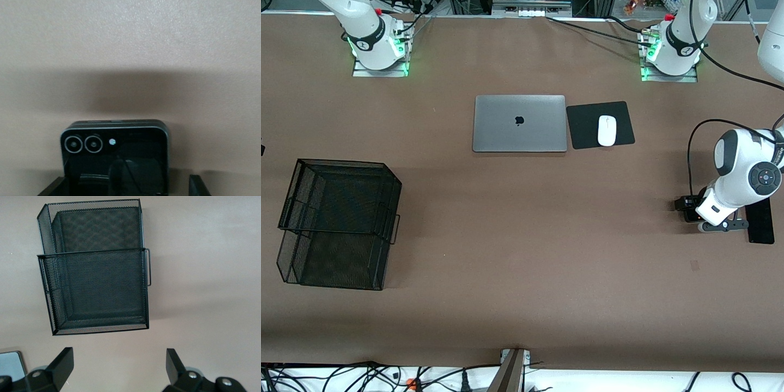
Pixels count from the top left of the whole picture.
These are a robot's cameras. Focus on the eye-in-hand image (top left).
Estimate the straight-line distance from the gripper tips to the small black phone at x=116, y=176.
Answer:
Approx. 3.0 centimeters
